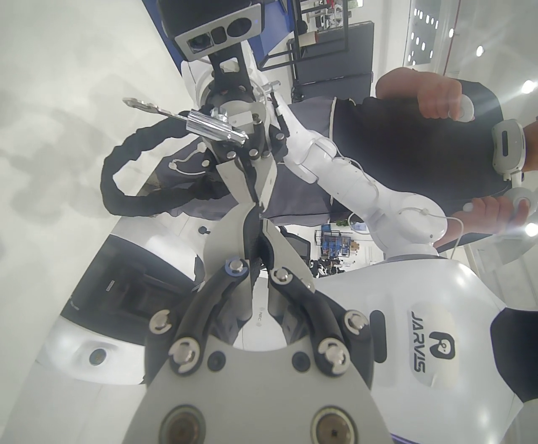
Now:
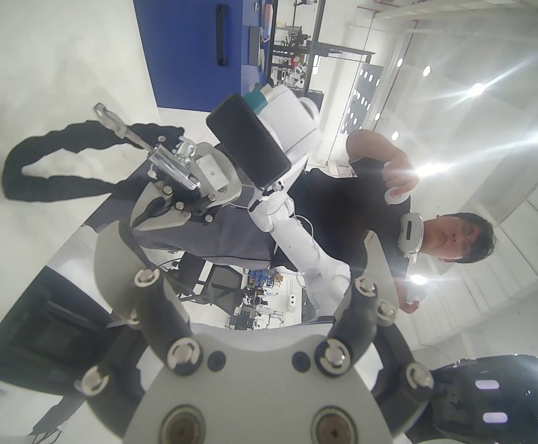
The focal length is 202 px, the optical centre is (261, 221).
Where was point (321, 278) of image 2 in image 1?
[385, 217]
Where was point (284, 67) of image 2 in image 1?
[321, 10]
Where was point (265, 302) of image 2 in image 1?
[343, 271]
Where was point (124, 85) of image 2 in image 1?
[145, 61]
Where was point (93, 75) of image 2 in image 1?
[115, 58]
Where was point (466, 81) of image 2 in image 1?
out of view
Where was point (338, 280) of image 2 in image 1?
[407, 214]
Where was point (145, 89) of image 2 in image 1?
[166, 62]
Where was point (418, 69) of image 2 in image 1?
out of view
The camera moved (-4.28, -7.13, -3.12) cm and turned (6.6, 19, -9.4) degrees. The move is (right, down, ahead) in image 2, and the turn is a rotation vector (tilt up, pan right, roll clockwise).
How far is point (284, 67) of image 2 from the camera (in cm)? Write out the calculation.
Match in image 1: (321, 10)
Lens distortion: too large to triangulate
Estimated depth: about 457.9 cm
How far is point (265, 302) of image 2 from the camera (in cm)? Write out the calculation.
Match in image 1: (343, 271)
Lens distortion: small
Without the rotation = (343, 271) rotated by (-6.6, -19, 9.4) degrees = (263, 299)
Shift in y = 299 - 302 = -3 px, too small to triangulate
Estimated depth: about 602.4 cm
